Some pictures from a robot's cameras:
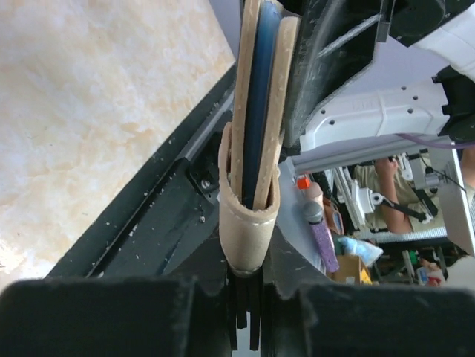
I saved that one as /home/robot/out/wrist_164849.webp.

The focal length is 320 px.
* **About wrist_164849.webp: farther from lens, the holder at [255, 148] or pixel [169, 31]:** pixel [169, 31]
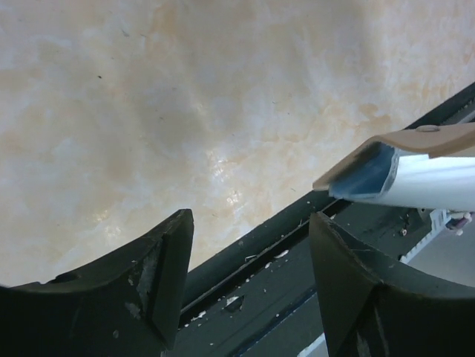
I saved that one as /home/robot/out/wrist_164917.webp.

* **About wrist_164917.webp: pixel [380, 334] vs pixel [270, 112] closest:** pixel [380, 334]
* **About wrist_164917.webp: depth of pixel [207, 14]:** 0.233 m
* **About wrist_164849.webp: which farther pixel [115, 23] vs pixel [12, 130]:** pixel [115, 23]
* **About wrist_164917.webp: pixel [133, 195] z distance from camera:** 0.231 m
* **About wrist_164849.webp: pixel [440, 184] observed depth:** 0.936 m
